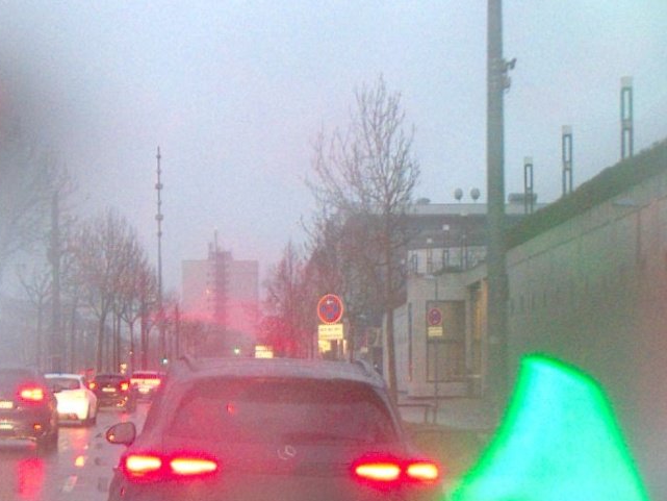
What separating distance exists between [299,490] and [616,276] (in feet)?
125

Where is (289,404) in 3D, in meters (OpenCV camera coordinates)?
(-0.21, 0.72, 8.19)

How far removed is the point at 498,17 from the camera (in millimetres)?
25694

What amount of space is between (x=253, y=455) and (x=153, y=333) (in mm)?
746

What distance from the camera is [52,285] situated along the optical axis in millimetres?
65944

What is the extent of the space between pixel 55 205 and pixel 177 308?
148 feet

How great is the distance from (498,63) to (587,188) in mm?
26095

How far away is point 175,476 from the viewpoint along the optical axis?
26.7 feet

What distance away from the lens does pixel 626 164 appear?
46211 mm

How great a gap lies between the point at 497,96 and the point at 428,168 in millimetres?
10638

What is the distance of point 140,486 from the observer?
8.08 meters

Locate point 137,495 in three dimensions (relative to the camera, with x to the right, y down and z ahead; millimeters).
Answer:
(-956, 1136, 8121)

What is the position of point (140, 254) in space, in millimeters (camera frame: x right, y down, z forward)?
(-945, 19, 8259)

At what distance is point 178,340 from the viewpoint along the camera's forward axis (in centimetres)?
812

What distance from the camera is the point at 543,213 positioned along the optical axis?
194ft

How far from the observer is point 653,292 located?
40917mm

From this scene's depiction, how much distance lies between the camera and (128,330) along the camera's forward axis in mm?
8146
